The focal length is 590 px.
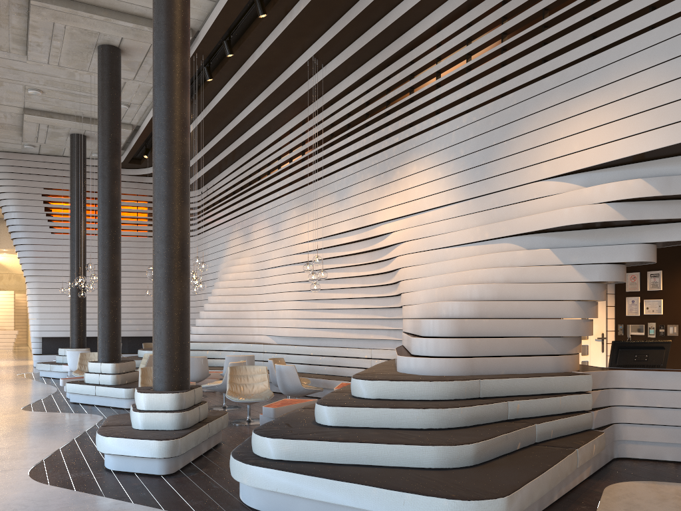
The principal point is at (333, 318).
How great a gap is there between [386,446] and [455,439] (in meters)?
0.53

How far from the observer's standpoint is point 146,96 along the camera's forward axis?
12427 millimetres

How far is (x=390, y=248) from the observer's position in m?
8.76

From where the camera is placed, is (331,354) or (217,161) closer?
(331,354)

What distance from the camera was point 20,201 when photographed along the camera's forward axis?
55.0 feet

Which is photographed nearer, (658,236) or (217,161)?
(658,236)

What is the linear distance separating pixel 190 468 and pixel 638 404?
177 inches

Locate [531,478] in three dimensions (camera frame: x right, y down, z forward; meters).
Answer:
(1.33, 1.07, 3.92)

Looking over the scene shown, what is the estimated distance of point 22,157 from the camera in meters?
16.6

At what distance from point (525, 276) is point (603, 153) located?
4.45 ft

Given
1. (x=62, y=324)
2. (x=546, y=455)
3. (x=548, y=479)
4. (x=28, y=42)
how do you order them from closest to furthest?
(x=548, y=479) < (x=546, y=455) < (x=28, y=42) < (x=62, y=324)

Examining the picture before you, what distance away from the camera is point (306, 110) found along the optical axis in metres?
11.0

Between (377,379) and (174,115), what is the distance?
11.0 feet

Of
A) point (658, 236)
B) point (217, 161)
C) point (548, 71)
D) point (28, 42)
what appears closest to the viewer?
point (658, 236)

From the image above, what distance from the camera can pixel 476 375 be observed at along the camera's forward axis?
543cm

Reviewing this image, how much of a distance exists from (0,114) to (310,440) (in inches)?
516

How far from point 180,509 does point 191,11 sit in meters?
7.71

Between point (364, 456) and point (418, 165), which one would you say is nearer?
point (364, 456)

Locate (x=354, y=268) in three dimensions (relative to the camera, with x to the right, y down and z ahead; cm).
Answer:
(36, -86, 999)

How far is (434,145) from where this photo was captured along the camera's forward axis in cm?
764

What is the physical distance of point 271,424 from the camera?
493cm

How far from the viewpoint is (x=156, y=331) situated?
5929mm

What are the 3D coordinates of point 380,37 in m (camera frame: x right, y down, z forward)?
(0.66, -3.97, 8.28)
